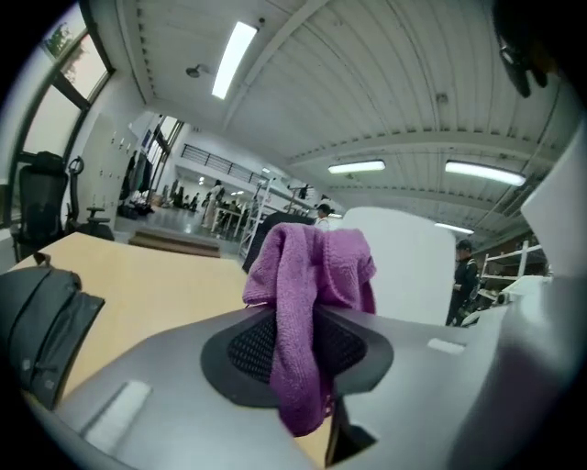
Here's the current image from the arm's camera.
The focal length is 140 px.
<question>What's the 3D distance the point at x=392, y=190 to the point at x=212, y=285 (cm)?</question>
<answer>Roughly 423.4 cm.</answer>
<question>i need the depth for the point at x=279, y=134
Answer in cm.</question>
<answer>Roughly 256.7 cm.</answer>
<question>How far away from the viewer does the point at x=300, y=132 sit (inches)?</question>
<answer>Roughly 92.2 in.</answer>
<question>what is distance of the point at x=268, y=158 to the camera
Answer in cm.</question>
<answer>Roughly 334.7 cm.</answer>
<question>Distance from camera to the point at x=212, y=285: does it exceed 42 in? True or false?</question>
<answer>False.</answer>
